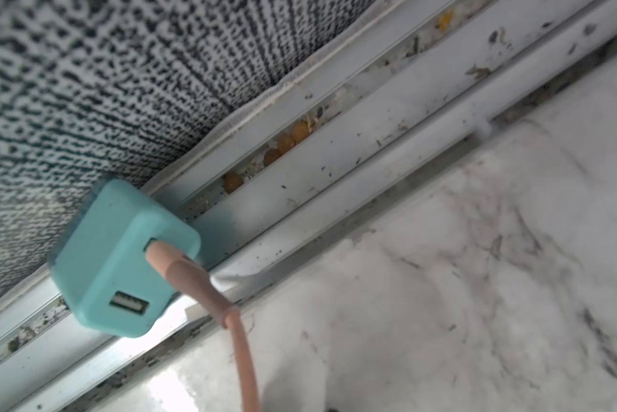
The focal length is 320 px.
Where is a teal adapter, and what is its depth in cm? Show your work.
Location: (116, 293)
Edges: (80, 322), (159, 204)
Size in pixels = √((159 - 80)² + (322 - 204)²) = 142 px
Actual size ≈ 4.0 cm
Depth = focal length · actual size / size in pixels = 320 · 4.0 / 142 = 9.0 cm
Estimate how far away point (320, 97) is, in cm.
12.6
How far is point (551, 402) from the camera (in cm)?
9.2
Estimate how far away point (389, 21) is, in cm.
12.1
